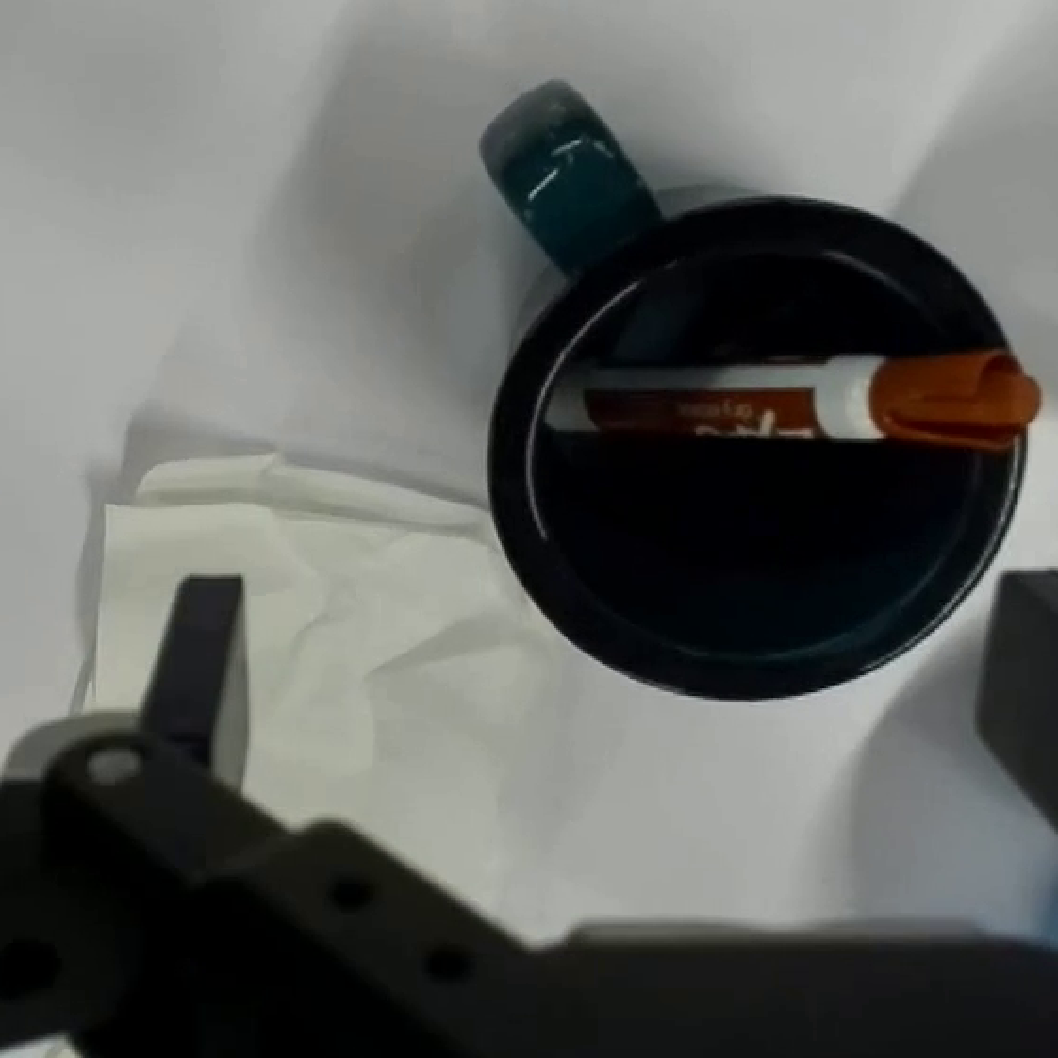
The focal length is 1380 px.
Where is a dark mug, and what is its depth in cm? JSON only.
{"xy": [745, 564], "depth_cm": 30.9}
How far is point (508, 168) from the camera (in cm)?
28.0
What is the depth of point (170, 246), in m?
0.362
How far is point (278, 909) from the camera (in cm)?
9.0
